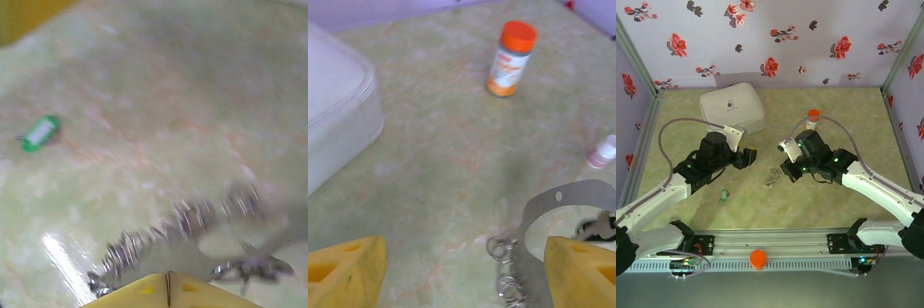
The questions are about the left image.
- What's the sideways correction so the jaws line up with the green-headed key near 39,132? Give it in cm. Roughly is fine. Format: JSON Positive means right.
- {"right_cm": -14}
- In the approach direction, what's the distance between the fingertips and the green-headed key near 39,132? Give it in cm. Roughly is fine. Format: JSON
- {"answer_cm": 24}
